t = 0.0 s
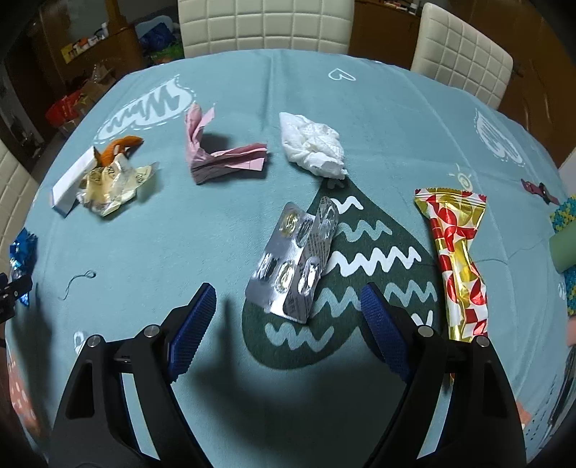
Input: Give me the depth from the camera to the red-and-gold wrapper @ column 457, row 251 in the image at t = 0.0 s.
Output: 13.6 centimeters.
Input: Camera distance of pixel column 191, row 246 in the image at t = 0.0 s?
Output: 14.7 centimeters.
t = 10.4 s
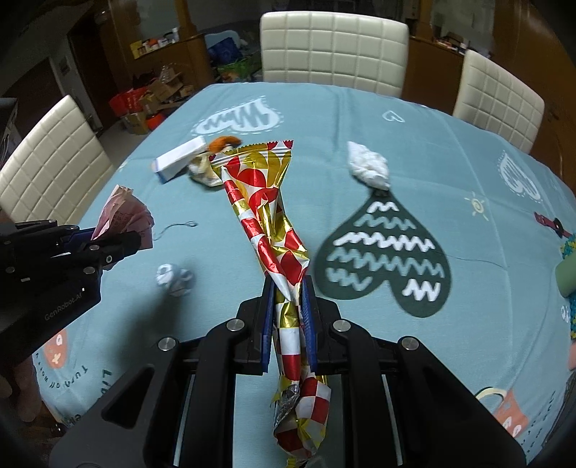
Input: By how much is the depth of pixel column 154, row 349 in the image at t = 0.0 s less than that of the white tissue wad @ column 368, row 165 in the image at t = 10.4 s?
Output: 17.6 centimeters.
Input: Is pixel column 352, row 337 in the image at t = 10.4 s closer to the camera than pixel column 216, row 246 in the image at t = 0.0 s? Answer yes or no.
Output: Yes.
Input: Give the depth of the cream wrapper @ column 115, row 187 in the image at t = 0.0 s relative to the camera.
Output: 14.8 centimeters.
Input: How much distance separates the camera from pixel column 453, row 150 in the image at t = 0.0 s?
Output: 20.7 centimeters.
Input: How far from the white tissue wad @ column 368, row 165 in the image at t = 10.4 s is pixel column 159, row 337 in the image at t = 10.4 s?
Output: 28.7 centimeters.
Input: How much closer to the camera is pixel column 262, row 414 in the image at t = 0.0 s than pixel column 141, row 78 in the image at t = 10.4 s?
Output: 141.4 centimeters.
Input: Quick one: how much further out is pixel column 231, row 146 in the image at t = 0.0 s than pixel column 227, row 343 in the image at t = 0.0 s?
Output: 7.0 centimeters.
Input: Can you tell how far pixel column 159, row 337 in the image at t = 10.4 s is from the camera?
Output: 16.8 centimeters.
